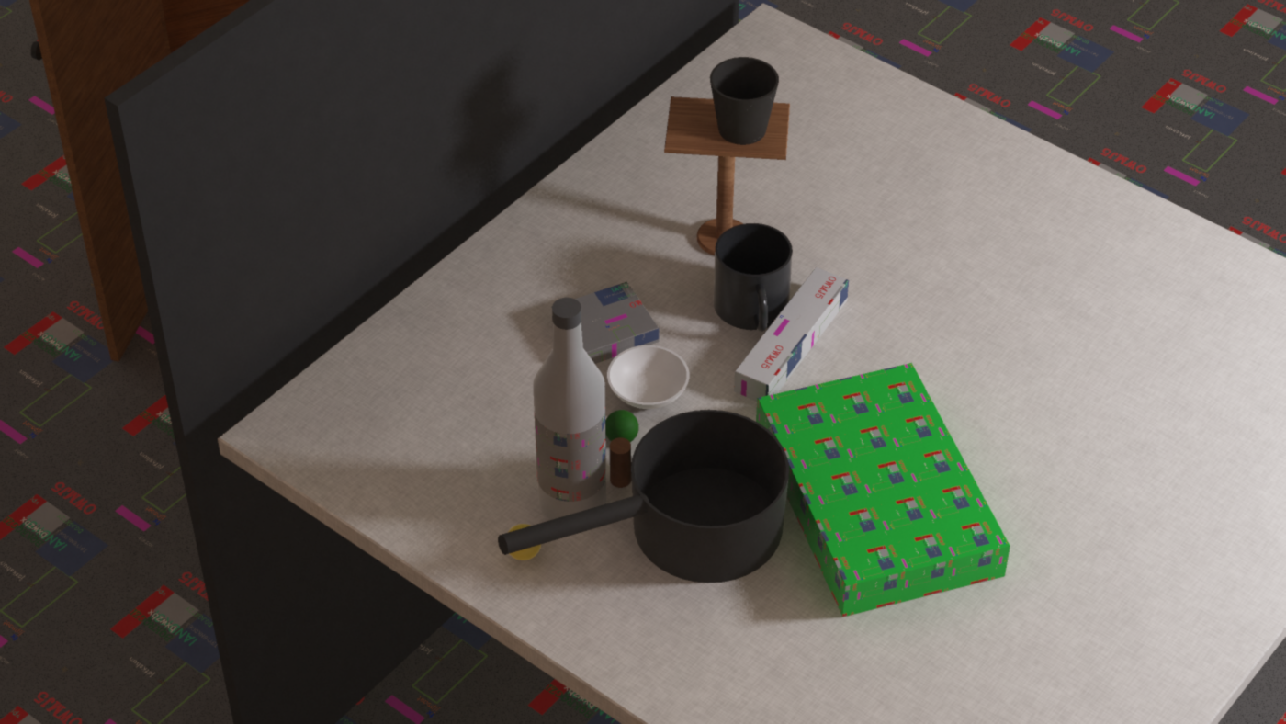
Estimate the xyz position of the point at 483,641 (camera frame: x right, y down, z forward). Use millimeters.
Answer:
(-231, 406, 3493)

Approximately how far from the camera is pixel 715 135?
9.283 feet

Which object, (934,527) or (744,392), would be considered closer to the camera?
(934,527)

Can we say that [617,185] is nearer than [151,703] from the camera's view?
Yes

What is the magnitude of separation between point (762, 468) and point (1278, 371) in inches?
25.15

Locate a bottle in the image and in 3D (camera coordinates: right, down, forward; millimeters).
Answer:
(569, 421), at (-77, 62, 2535)

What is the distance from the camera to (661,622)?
2565mm

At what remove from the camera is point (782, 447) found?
2610mm

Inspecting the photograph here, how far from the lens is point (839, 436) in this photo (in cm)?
267.6

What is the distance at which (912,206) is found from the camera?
3.018m

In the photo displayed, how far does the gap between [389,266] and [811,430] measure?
23.65 inches

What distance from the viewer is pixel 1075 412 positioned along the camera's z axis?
2.776 meters

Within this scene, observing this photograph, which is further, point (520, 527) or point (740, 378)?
point (740, 378)

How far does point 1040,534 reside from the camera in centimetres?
265.0

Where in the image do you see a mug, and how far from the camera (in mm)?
[751, 276], 2803 mm

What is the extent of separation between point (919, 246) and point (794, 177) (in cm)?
19.6

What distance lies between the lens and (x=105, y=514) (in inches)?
144.05

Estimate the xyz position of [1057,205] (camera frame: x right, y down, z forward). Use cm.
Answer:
(52.0, -19.6, 302.0)

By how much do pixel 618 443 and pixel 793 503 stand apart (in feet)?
0.671
